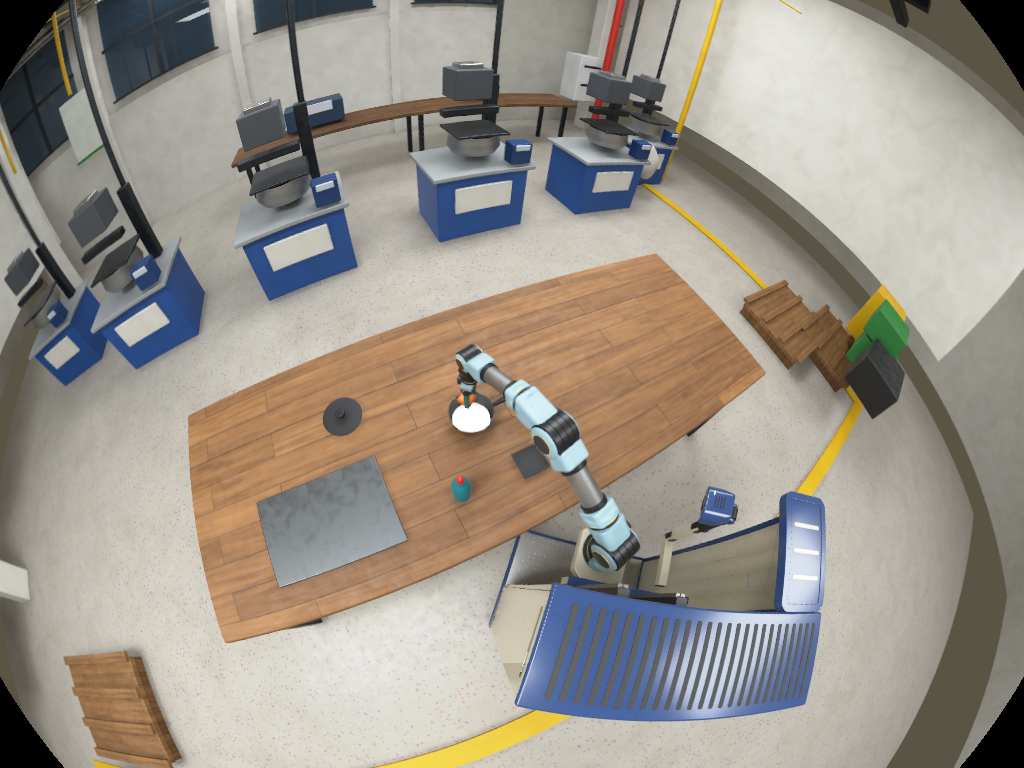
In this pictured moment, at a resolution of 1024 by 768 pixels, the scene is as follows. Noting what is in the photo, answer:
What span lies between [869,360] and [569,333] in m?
2.778

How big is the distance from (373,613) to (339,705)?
677 mm

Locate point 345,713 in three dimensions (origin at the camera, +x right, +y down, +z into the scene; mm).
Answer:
(-954, 1889, 1247)

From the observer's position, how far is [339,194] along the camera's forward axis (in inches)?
93.10

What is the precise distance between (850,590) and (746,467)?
1.753m

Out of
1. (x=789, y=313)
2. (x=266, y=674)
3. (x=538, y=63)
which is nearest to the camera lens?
(x=266, y=674)

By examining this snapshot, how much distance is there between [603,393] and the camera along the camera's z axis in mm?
1553

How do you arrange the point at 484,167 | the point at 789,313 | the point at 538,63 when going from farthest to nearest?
the point at 538,63 > the point at 789,313 > the point at 484,167

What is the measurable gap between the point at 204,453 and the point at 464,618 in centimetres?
159.8

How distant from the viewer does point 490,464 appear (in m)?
1.331

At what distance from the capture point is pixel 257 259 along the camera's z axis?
238.6 centimetres

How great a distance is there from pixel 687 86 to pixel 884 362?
5.258 meters

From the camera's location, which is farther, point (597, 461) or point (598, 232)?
point (598, 232)

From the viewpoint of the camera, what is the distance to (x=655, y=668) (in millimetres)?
492

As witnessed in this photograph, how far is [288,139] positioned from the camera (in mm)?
3151

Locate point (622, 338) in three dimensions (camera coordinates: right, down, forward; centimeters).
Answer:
(56.3, -23.2, 174.2)

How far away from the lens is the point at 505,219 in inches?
137.91

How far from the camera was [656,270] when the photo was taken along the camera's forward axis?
210.4 centimetres

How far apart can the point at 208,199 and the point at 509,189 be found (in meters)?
5.468

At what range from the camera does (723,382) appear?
1.664 metres

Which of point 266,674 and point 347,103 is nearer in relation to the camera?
point 266,674

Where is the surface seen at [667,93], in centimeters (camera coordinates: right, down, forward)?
(275.9, -515.3, 438.9)

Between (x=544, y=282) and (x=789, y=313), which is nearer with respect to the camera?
(x=544, y=282)
